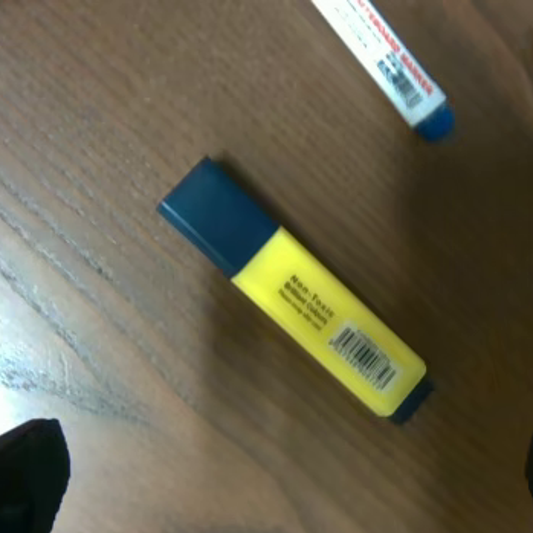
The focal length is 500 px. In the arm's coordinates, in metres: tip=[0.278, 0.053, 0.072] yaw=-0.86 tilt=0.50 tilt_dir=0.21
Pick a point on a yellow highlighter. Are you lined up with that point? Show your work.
Yellow highlighter: at (213, 213)
Where the gripper would land: (232, 371)
Gap right in the picture ≈ -0.009 m
Gap up in the picture ≈ 0.054 m
Picture right, in the arm's axes = (cos(yaw), sin(yaw)) = (cos(-0.86), sin(-0.86)) = (0.652, -0.758)
Picture up, in the arm's axes = (-sin(yaw), cos(yaw)) = (0.758, 0.652)
Move = gap right × picture right + gap up × picture up = -0.009 × (0.652, -0.758) + 0.054 × (0.758, 0.652) = (0.035, 0.042) m
Target = tip + move = (0.278, 0.053) + (0.035, 0.042) = (0.313, 0.095) m
Length of the move = √(0.035² + 0.042²) = 0.055 m
Lined up (within 0.02 m)? 0.055 ≥ 0.02, so no
